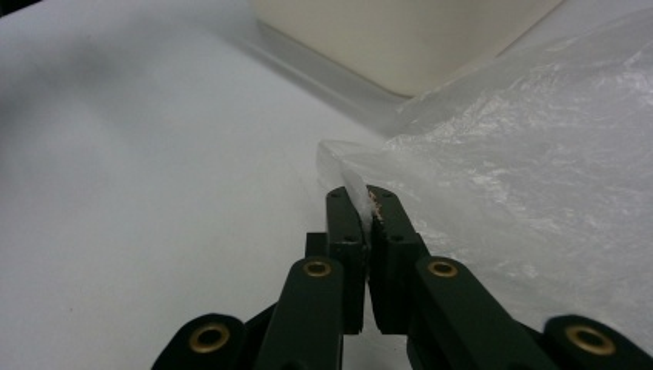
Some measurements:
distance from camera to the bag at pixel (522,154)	5.8 in
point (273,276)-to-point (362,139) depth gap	1.3 in
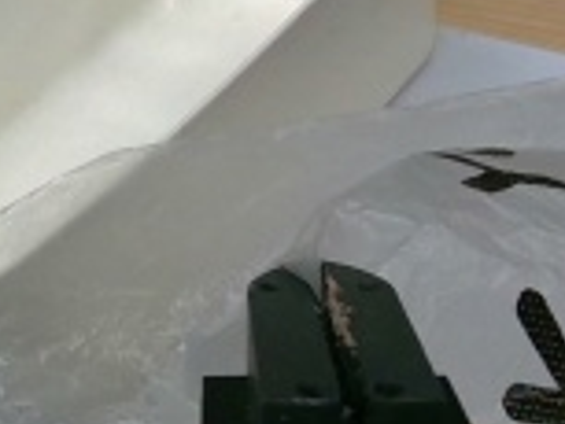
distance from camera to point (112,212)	9.5 in
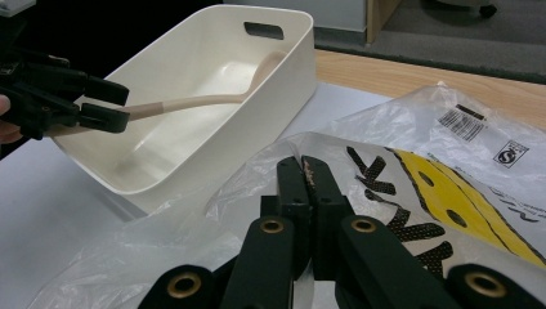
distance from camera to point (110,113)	10.4 in
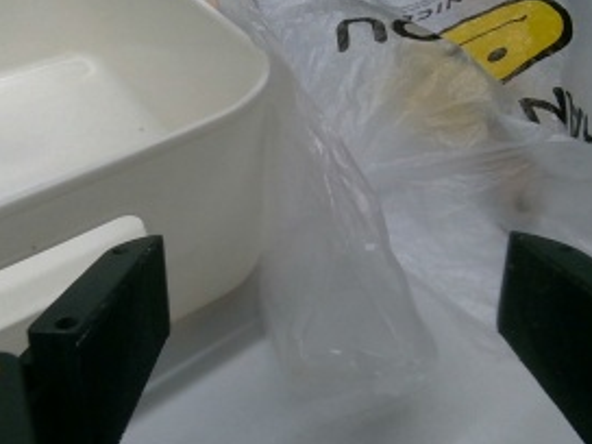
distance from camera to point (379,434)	6.5 in
